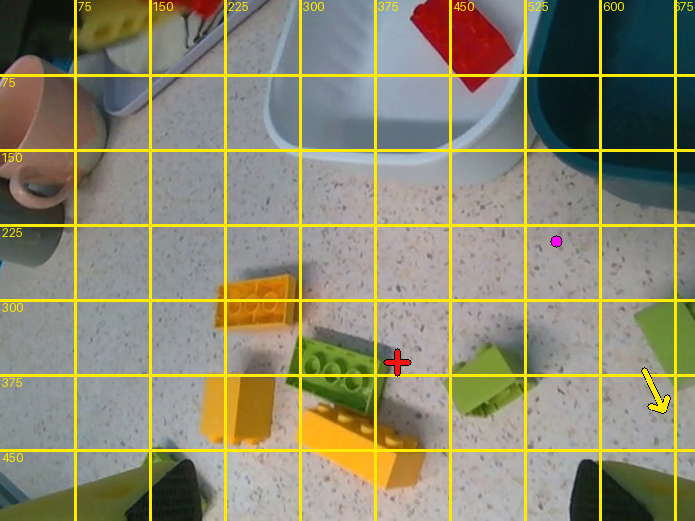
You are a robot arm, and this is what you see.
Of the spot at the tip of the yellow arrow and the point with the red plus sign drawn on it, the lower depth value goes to the spot at the tip of the yellow arrow.
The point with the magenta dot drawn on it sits 0.276 m from the camera.
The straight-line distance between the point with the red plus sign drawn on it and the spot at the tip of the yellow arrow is 0.136 m.
